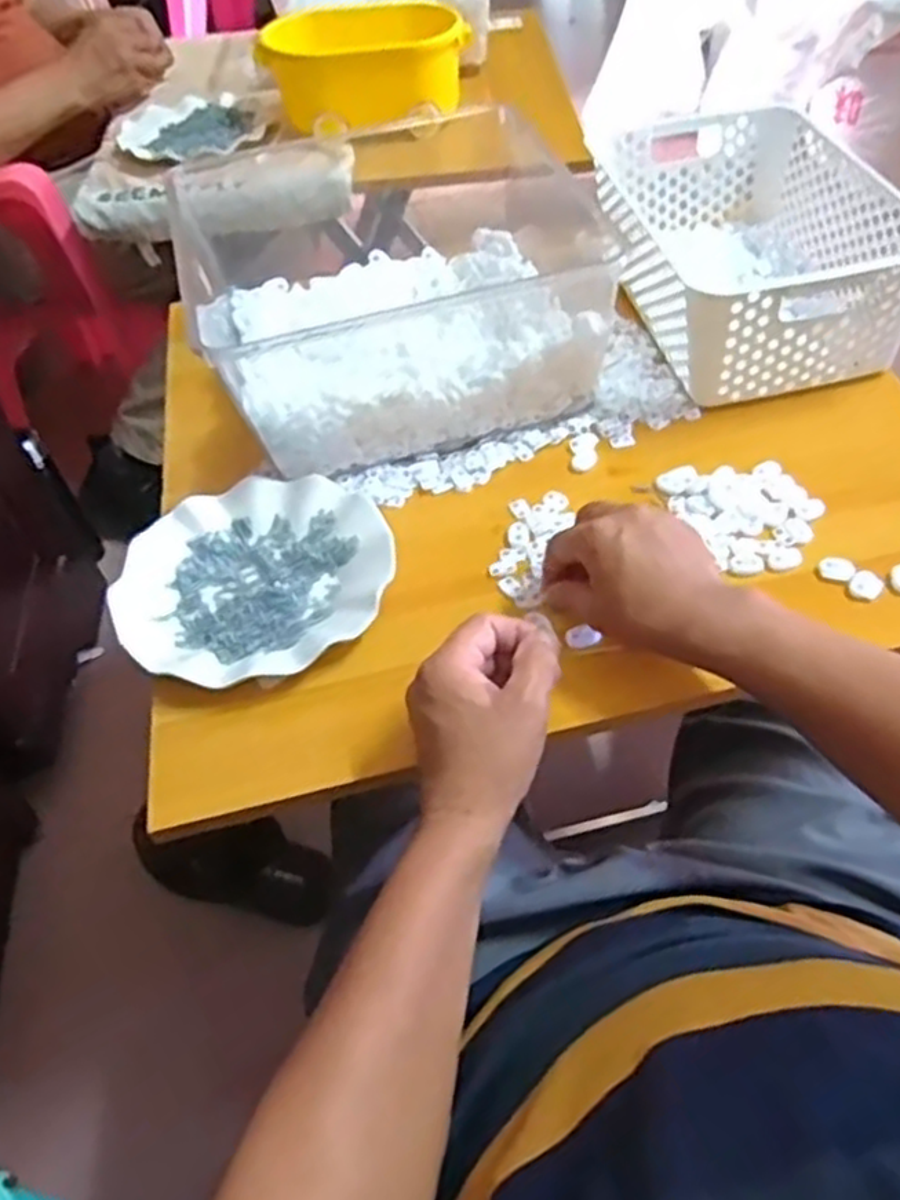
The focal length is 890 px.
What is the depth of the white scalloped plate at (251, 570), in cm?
61.0
